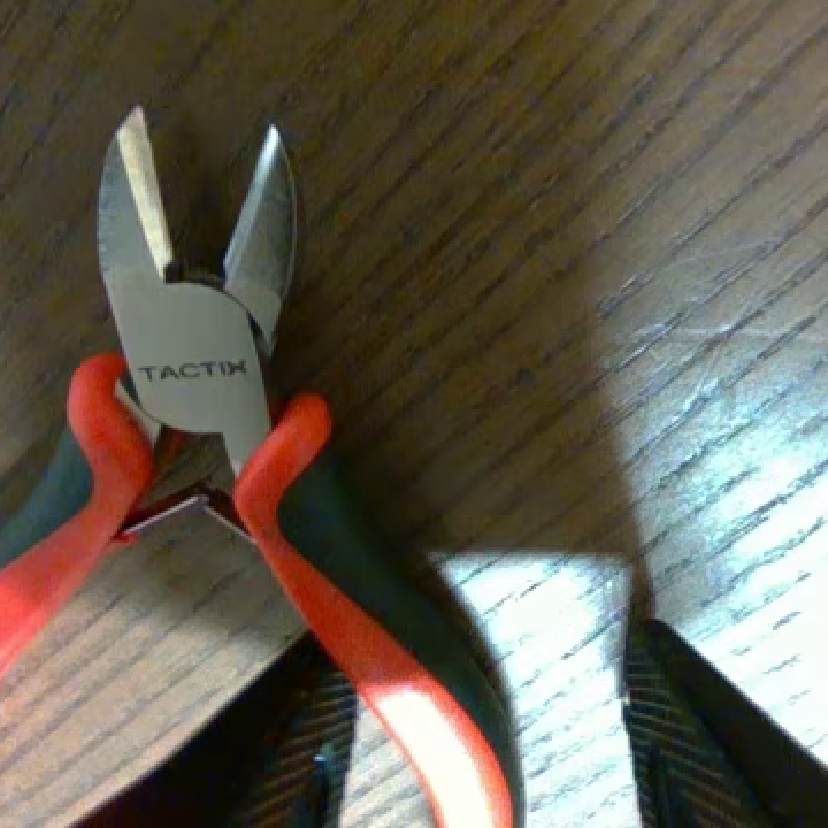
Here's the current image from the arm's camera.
- Wrist camera up/down from the gripper's centerline toward the red-and-black cutting pliers: Up.
- sensor-to-red-and-black cutting pliers distance: 6.8 centimetres.
- the red-and-black cutting pliers left-right offset from the fingertips: Left by 2.5 centimetres.
